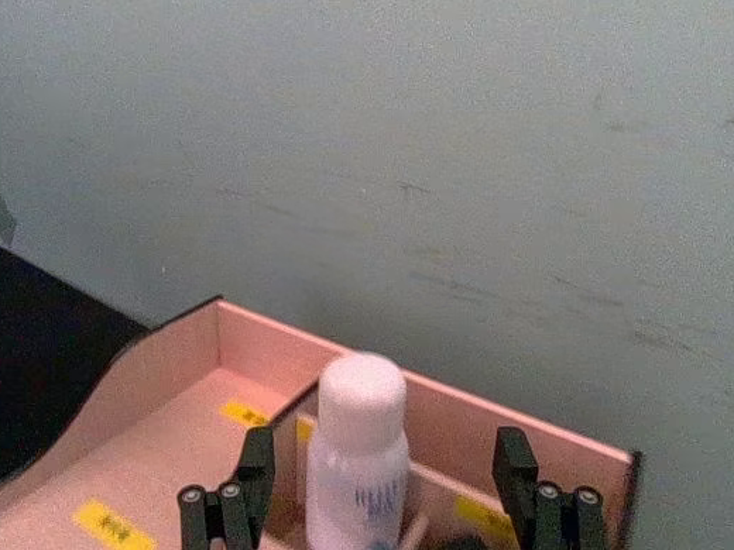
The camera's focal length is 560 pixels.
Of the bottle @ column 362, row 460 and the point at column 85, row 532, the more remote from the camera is the point at column 85, row 532.
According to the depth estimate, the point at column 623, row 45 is 268 mm from the camera.
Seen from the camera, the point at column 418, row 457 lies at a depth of 336 mm.
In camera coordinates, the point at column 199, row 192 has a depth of 487 mm.
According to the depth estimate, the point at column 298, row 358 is 360 mm from the camera.
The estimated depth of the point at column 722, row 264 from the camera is 279 mm.
